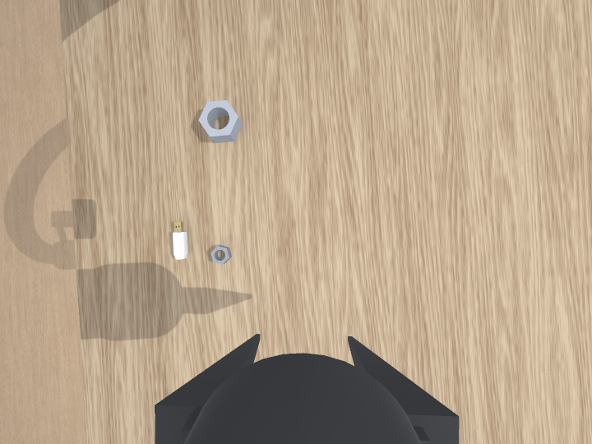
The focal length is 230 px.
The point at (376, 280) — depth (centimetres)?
26.9 cm.
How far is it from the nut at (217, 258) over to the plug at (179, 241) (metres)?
0.047 m.
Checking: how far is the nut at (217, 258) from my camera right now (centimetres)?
26.8 cm.
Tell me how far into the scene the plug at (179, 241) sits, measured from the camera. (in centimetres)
26.4 cm.
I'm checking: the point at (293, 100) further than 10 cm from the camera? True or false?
True.
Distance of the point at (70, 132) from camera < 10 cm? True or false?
False.
